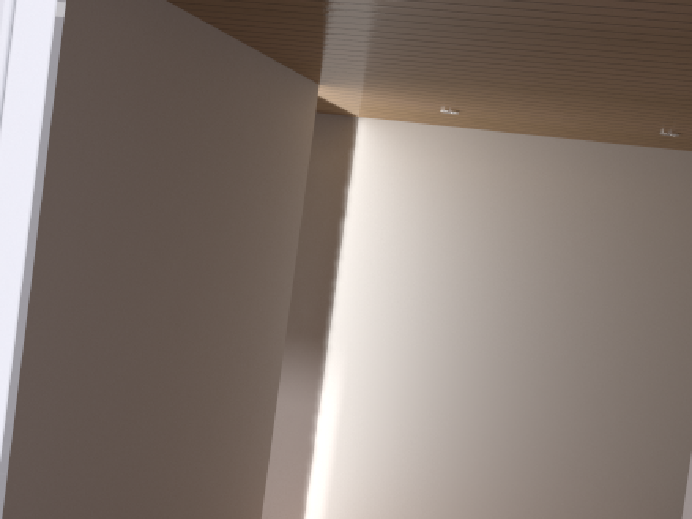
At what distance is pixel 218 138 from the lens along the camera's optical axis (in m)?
6.01

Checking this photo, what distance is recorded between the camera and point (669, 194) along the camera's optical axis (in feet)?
25.7

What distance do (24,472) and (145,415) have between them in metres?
0.94

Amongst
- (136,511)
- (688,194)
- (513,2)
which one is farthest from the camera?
(688,194)

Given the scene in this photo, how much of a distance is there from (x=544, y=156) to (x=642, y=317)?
107cm

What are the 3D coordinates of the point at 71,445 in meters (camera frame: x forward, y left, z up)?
(5.05, 1.00, -0.68)

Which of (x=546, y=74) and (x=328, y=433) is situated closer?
(x=546, y=74)

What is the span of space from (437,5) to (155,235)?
1.52 m

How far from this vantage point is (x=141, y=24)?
5193mm

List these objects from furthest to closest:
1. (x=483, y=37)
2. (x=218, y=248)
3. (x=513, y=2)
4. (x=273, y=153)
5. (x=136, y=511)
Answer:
(x=273, y=153), (x=218, y=248), (x=136, y=511), (x=483, y=37), (x=513, y=2)

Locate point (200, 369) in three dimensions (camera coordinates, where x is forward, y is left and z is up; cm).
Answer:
(614, 64, -49)

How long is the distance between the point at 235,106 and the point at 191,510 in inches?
71.0

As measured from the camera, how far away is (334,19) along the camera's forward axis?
527cm

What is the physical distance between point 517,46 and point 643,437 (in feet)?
10.6

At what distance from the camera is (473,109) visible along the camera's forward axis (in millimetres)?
7300

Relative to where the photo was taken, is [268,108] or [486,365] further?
[486,365]

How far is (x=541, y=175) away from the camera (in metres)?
8.03

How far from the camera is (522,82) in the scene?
6170 mm

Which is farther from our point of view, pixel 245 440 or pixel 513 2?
pixel 245 440

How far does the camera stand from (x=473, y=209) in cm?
814

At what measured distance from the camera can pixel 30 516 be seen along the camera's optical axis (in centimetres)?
482

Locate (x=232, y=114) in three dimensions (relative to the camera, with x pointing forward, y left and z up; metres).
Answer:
(6.12, 0.49, 0.63)

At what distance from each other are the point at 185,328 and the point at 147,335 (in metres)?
0.37
